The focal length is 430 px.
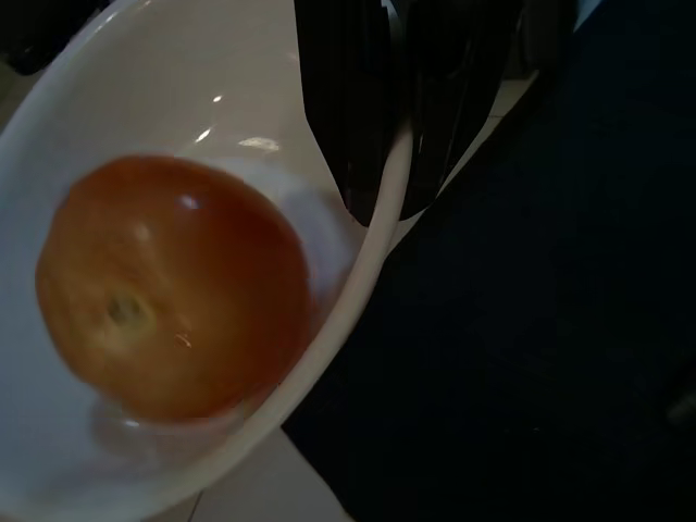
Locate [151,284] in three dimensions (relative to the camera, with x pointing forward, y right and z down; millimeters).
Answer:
(97, -44, 3)

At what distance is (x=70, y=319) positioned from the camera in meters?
0.101

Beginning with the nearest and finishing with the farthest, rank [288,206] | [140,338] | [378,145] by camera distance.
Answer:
[378,145], [140,338], [288,206]

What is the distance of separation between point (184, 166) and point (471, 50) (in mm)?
76

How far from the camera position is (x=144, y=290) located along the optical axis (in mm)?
98

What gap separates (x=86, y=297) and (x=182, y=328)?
2.4 cm

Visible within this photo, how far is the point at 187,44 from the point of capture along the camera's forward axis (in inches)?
5.91

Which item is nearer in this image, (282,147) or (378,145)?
(378,145)

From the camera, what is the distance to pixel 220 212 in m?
0.106

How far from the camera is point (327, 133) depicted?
2.85 inches

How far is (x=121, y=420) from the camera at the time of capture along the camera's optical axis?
12.8 centimetres

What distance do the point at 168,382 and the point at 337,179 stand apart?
0.061 metres

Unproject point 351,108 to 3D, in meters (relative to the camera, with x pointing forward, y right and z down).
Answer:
(0.068, 0.001, -0.026)

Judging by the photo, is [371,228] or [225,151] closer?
[371,228]

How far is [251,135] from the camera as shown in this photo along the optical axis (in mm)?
152

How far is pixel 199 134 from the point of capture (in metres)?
0.158

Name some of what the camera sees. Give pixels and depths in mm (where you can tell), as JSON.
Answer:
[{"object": "white bowl", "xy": [206, 64]}, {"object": "tomato", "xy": [174, 299], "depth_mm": 97}]

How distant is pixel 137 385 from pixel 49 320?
27 mm
